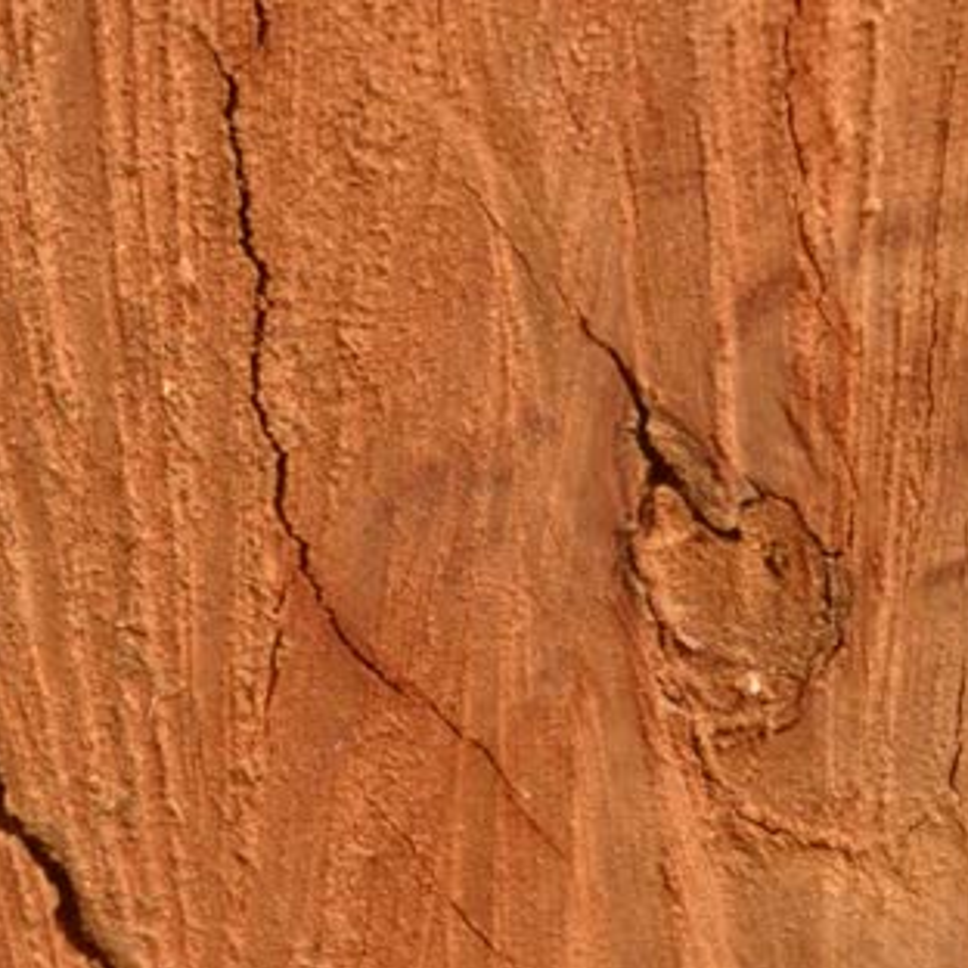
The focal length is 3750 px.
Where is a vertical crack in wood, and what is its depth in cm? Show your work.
Pixel: (283, 488)
Edge pixels: (209, 48), (556, 854)
Size in the image = sqrt((556 - 209)**2 + (854 - 48)**2) = 878 px
True size ~ 8.3 cm
Depth = focal length * true size / size in the image = 3750 * 8.3 / 878 = 35.4 cm
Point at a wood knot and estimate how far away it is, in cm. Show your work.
Pixel: (736, 606)
Edge pixels: (668, 485), (789, 721)
Size in the image = sqrt((789 - 668)**2 + (721 - 485)**2) = 265 px
True size ~ 2.5 cm
Depth = focal length * true size / size in the image = 3750 * 2.5 / 265 = 35.4 cm
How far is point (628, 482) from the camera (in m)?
0.350
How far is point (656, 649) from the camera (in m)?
0.352
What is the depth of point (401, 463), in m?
0.351
